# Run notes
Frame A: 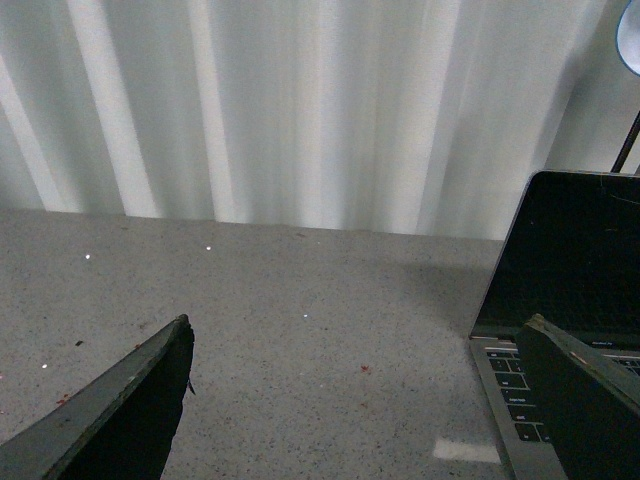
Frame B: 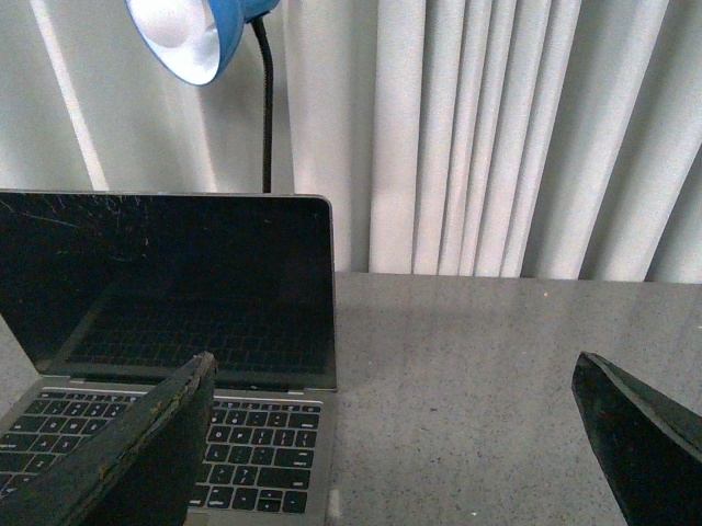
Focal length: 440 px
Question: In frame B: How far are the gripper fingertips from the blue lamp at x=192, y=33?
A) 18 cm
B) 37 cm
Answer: B

